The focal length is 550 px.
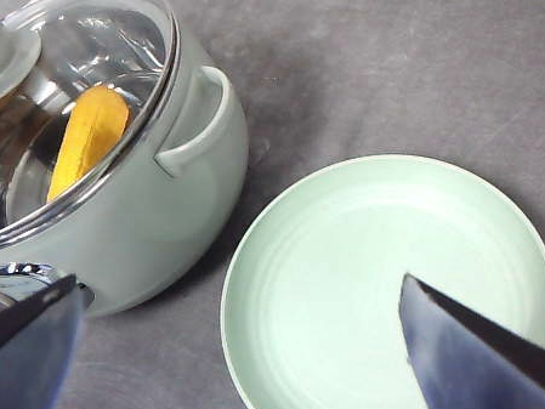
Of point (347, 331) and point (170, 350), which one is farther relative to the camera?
point (170, 350)

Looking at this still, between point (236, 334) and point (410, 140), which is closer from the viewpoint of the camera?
point (236, 334)

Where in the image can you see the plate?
(391,306)

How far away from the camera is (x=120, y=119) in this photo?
17.90 inches

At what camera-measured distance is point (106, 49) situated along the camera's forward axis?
0.439 m

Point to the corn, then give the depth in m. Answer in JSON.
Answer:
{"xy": [88, 140], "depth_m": 0.422}

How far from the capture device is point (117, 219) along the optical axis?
0.329 m

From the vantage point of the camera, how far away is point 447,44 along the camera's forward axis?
17.58 inches

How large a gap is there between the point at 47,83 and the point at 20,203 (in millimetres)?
103

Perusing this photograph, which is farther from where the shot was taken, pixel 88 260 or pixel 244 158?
pixel 244 158

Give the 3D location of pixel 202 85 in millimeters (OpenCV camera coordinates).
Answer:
(-46, -77, 351)

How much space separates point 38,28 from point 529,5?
15.13 inches

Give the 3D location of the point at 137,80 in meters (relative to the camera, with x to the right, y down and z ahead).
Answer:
(-0.115, -0.106, 0.458)

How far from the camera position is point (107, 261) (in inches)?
13.59

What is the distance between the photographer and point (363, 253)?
1.237 feet

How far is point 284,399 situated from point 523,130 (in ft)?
0.791

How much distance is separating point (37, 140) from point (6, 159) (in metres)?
0.030

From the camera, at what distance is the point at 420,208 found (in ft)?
1.228

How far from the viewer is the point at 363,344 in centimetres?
34.8
